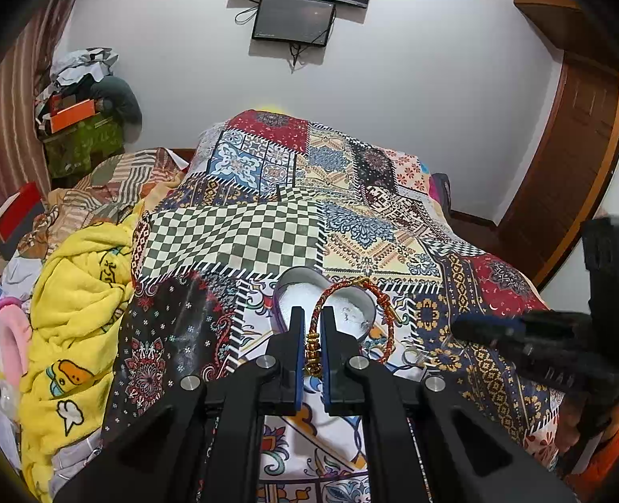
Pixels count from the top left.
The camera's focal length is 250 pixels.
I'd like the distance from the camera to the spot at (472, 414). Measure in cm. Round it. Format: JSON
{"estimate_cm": 5}

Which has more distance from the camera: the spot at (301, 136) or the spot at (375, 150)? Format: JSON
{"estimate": "spot at (375, 150)"}

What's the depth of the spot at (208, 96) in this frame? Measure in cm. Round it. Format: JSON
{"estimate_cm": 113}

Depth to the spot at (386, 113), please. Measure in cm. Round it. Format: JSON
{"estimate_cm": 127}

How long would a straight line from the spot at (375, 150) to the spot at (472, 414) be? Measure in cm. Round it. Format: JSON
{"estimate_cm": 86}

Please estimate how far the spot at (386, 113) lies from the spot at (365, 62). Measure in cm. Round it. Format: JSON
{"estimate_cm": 35}

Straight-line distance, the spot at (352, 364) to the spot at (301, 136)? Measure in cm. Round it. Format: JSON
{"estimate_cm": 72}

